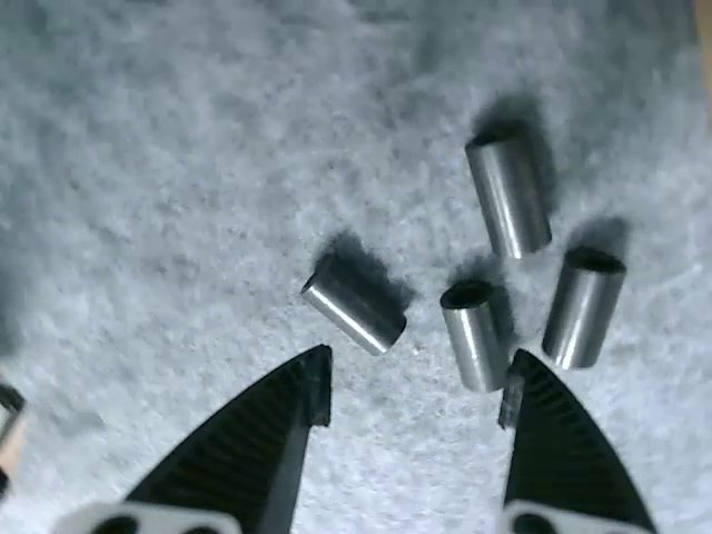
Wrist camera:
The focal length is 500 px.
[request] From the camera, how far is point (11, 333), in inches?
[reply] 8.1 in, roughly.
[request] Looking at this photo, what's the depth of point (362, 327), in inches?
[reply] The depth is 6.6 in.
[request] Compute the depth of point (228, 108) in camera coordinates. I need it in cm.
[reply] Close to 15.4 cm.
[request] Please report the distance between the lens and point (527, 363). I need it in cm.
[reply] Roughly 12.0 cm from the viewpoint.
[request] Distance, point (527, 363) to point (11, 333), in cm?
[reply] Just about 20.4 cm.
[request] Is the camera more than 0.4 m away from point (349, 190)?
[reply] no
